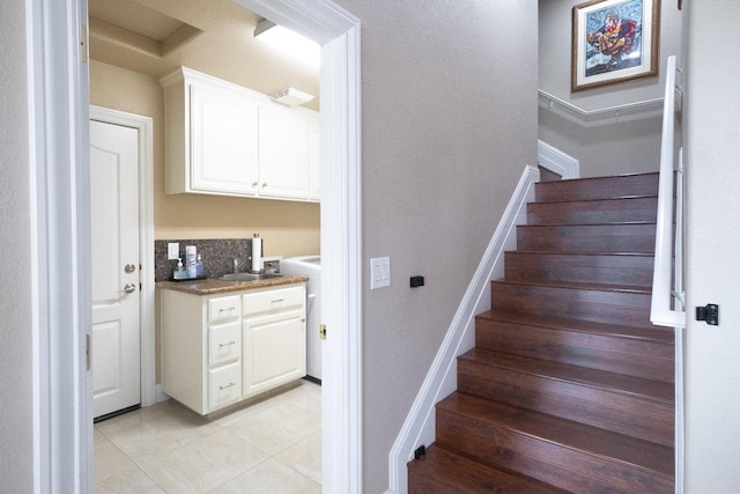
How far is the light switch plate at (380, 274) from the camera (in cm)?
156.2
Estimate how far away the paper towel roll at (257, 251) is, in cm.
336.3
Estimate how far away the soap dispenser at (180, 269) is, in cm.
295.1
